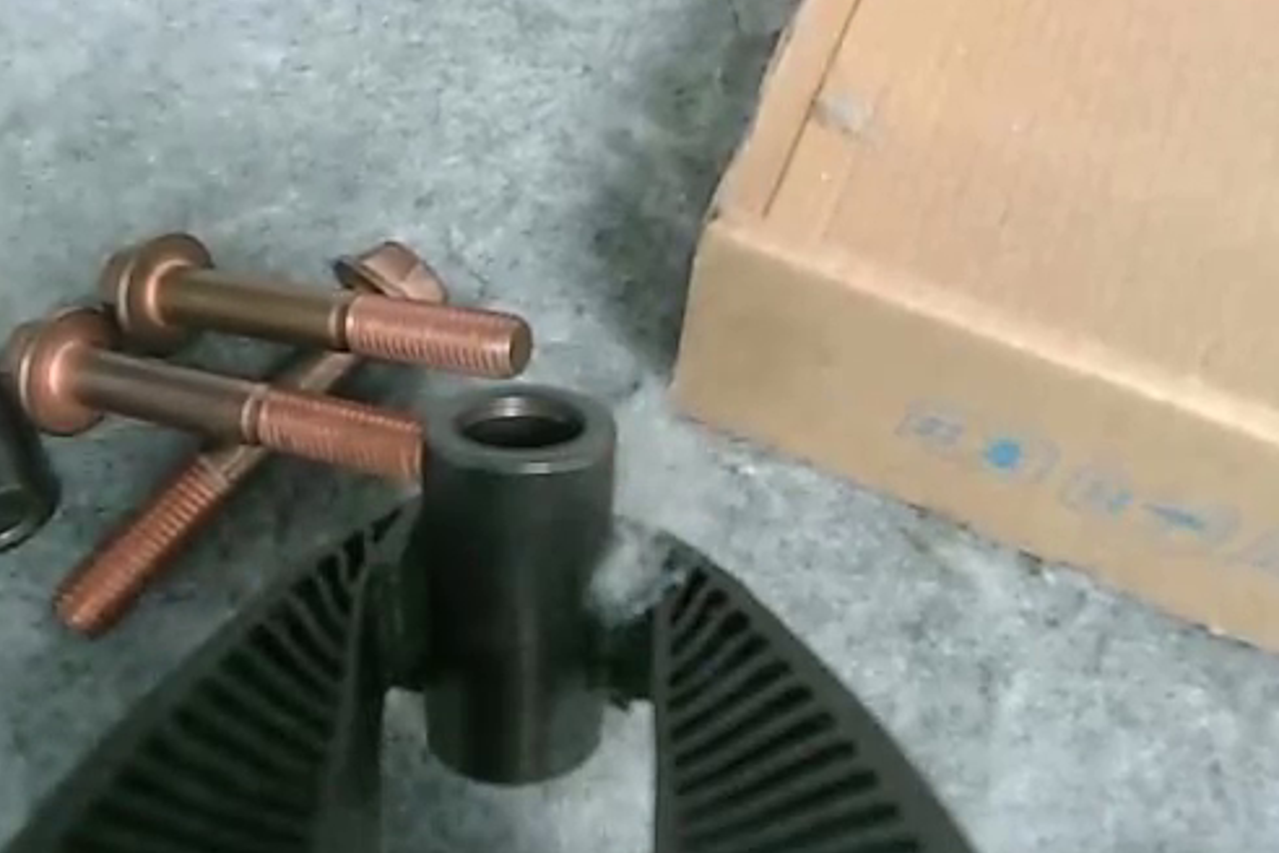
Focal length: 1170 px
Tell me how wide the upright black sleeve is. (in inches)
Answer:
About 0.7 inches, judging by the image.
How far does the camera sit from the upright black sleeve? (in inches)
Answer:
4.3 inches from the camera.
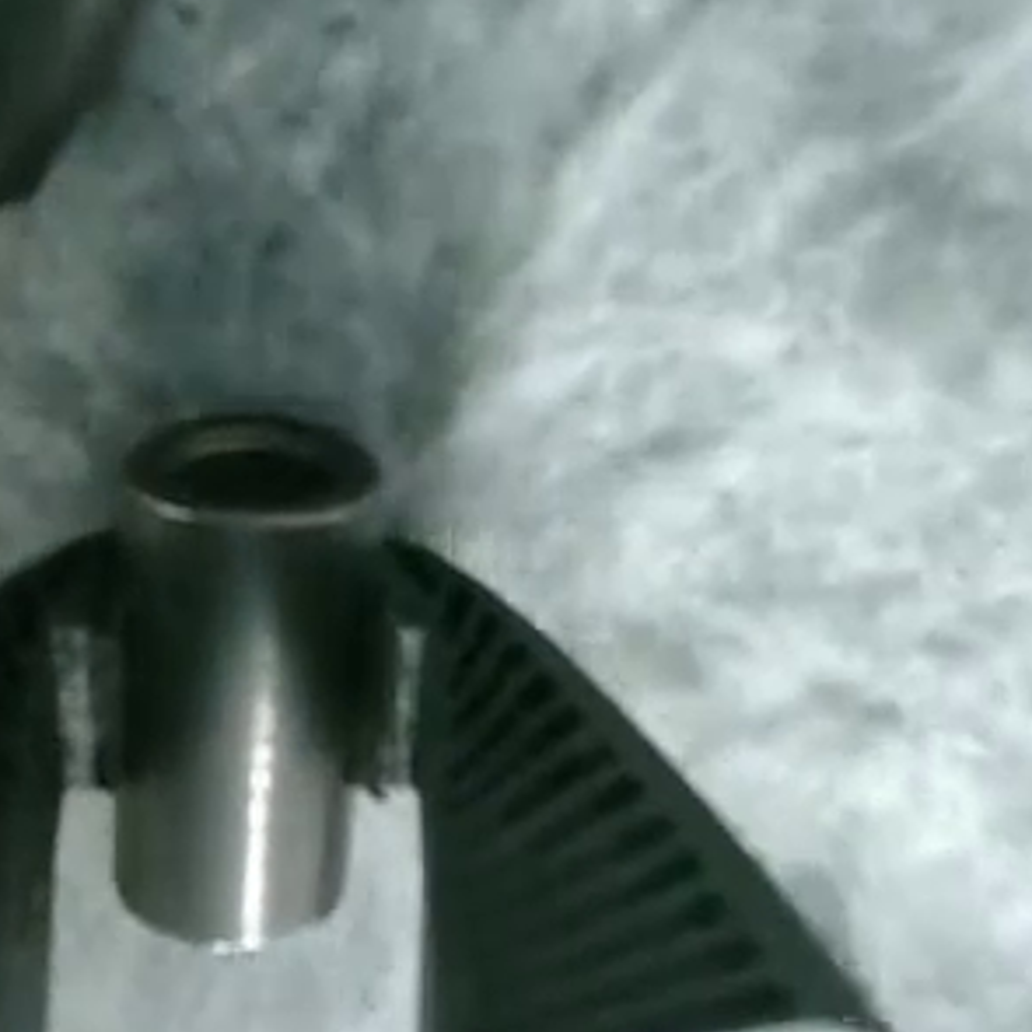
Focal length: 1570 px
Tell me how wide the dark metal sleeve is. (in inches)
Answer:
About 0.7 inches, judging by the image.
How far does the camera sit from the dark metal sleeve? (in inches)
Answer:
4.3 inches from the camera.
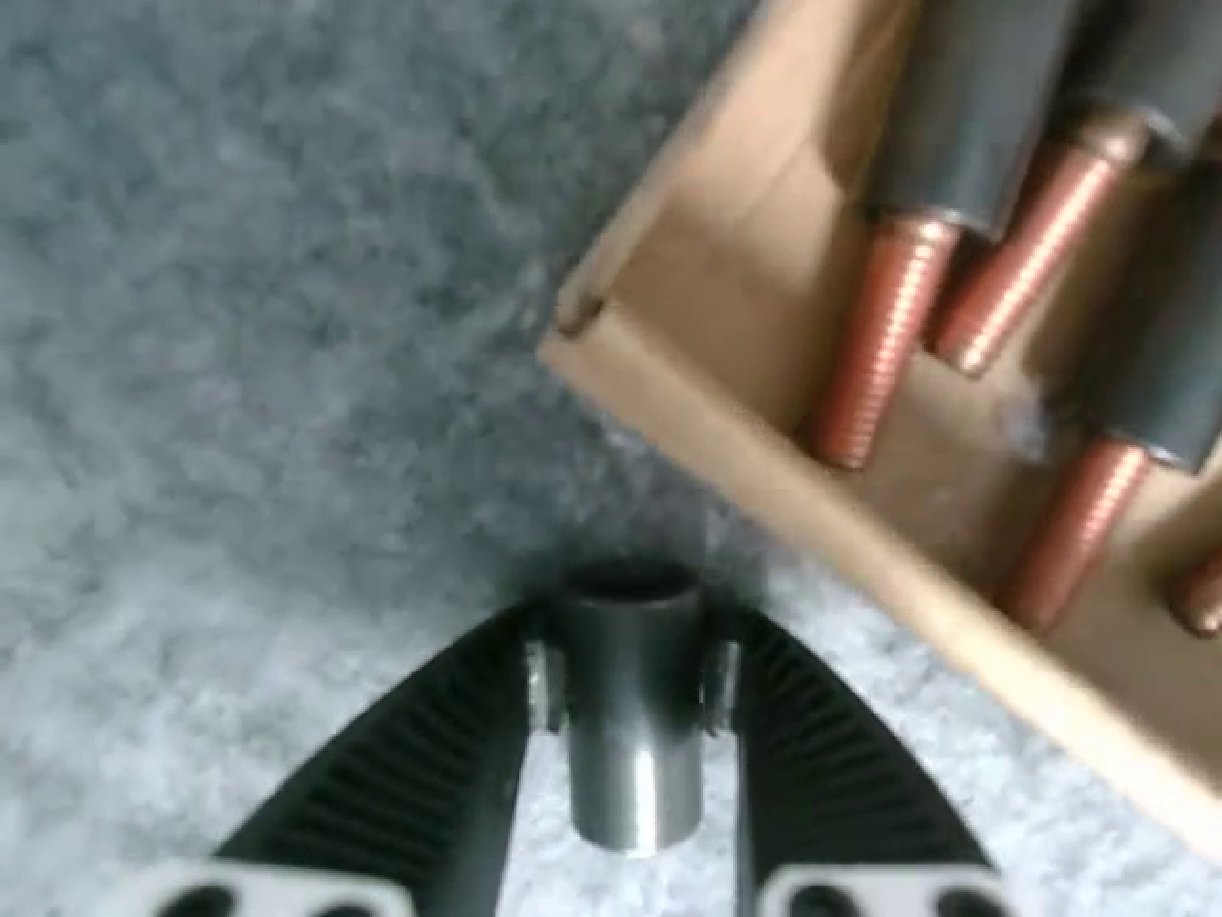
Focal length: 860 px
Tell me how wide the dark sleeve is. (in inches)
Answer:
About 0.6 inches, judging by the image.
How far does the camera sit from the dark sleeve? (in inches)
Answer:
4.0 inches from the camera.
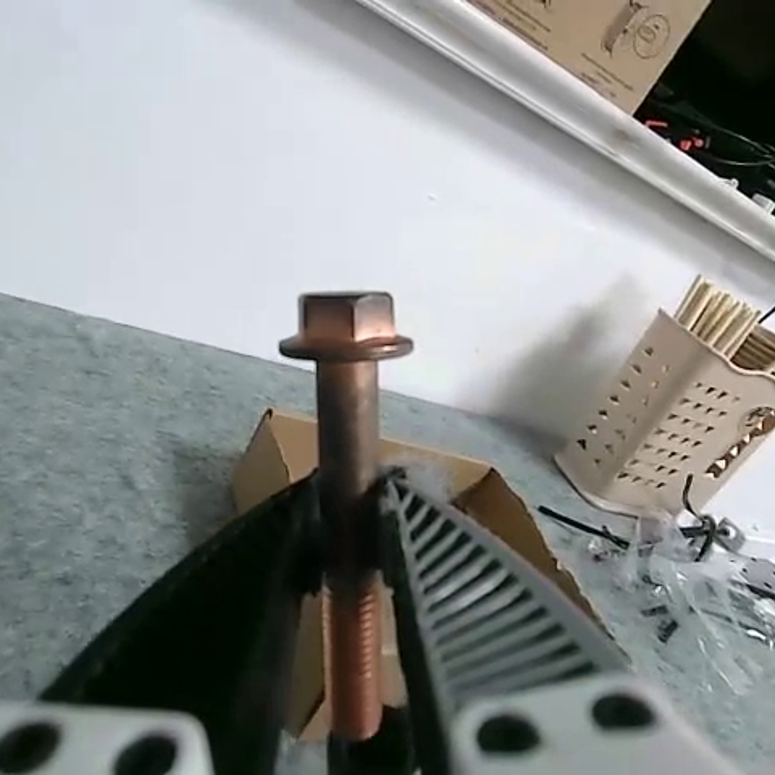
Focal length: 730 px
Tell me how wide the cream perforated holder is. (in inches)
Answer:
About 7.5 inches, judging by the image.
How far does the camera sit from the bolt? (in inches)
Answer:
4.3 inches from the camera.
